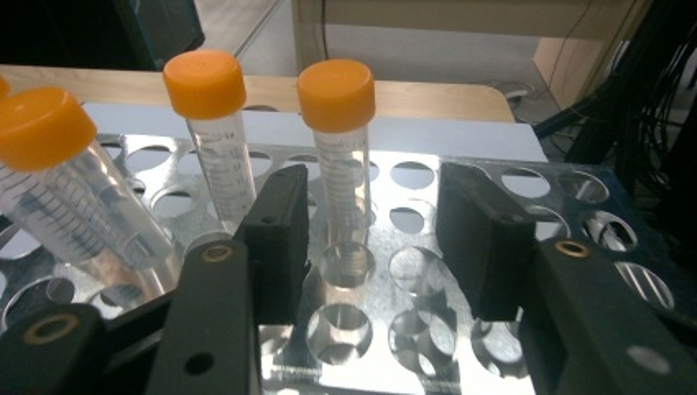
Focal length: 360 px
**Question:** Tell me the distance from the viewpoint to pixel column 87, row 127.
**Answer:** It's 0.090 m away.

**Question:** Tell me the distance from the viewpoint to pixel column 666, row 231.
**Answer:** It's 1.006 m away.

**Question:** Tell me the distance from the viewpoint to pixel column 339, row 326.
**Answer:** It's 0.105 m away.

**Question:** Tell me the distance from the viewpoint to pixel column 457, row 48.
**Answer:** It's 2.033 m away.

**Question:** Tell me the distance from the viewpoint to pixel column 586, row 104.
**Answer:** It's 1.154 m away.

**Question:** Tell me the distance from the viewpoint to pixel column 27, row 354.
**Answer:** It's 0.048 m away.

